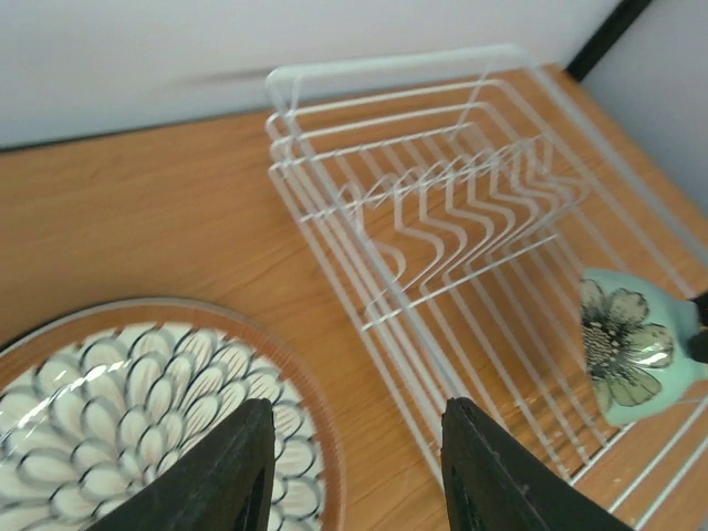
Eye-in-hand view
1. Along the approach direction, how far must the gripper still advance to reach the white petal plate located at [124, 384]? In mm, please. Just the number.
129
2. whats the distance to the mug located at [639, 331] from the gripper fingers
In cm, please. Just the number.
26.4
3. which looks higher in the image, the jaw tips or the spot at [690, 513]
the jaw tips
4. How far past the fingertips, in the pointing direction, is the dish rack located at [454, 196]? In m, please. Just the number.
0.405
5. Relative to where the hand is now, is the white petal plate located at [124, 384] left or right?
left
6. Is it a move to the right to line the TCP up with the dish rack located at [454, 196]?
yep
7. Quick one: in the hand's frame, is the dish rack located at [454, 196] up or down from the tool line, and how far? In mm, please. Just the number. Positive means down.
60
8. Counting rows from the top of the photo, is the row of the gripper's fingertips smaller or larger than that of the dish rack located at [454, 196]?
larger
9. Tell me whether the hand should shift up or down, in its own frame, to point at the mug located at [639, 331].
down
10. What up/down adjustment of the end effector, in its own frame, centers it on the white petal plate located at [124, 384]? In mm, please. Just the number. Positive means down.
99
